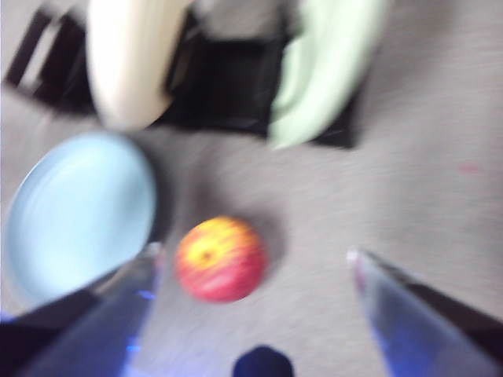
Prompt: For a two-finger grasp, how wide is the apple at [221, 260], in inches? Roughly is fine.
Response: 3 inches.

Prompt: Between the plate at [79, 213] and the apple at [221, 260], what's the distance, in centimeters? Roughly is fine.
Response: 23 centimeters.

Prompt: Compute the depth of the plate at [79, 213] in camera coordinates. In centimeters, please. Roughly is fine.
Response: 41 centimeters.

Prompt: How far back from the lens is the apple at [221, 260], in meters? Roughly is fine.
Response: 0.28 meters.

